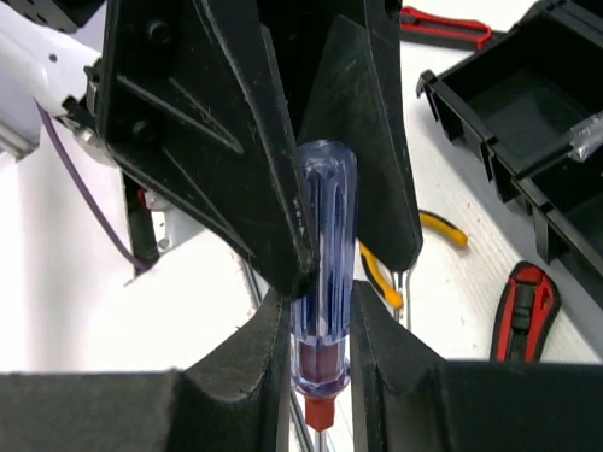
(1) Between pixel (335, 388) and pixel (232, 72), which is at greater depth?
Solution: Pixel (335, 388).
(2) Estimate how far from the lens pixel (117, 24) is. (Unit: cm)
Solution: 12.2 cm.
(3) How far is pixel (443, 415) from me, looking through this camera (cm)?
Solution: 3.5 cm.
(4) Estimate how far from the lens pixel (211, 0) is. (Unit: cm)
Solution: 10.6 cm.
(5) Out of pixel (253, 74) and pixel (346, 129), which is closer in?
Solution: Pixel (253, 74).
